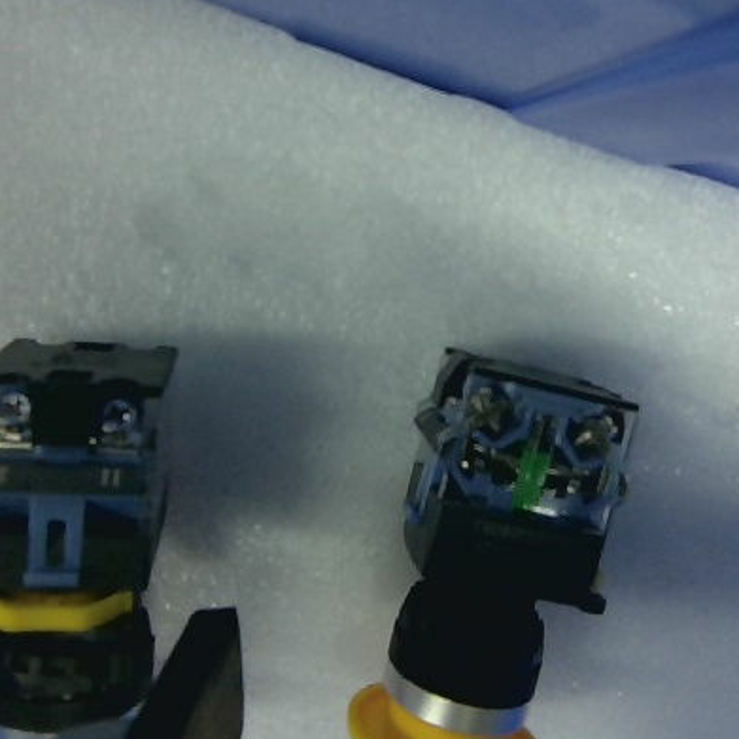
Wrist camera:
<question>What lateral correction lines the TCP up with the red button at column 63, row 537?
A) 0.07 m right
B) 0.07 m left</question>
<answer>B)</answer>
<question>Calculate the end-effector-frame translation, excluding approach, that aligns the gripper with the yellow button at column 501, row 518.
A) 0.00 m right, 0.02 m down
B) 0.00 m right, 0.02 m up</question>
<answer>B)</answer>
